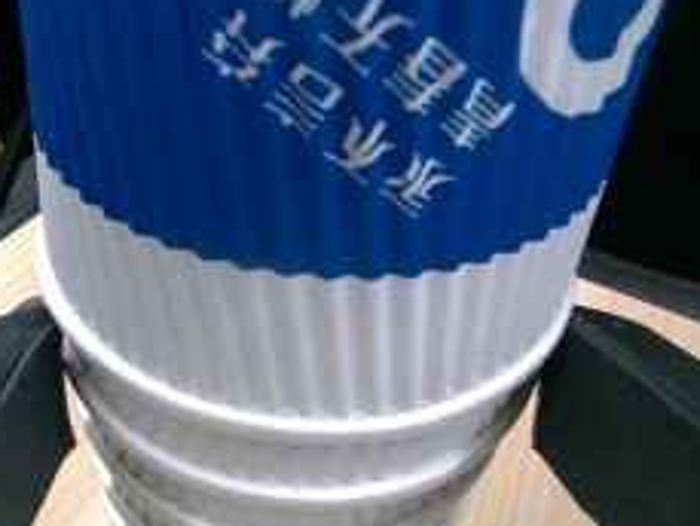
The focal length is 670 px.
closer to camera: point (414,463) or point (392,50)?
point (392,50)
Could you estimate how far point (90,313) is from the camera? Give it in inches. Just the number.
2.7
Estimate the distance between the camera and point (96,252). Give it in inches. Just the number.
2.5
I need to know if point (560,249) is closer than 2 inches to the camera. Answer yes or no.
No
What is the distance between the camera and point (444,509)? Give it in inches. Just the number.
3.4
Q: distance between point (90,313) and point (96,252)? Give it in inches. Just the number.
0.4
What's the as-the-crow-flies distance from point (460,389) to point (392,50)? Give it in inches. Just the number.
1.5
In this photo, does point (460,389) lie less than 4 inches from the point the shot was taken from? Answer yes or no.
Yes
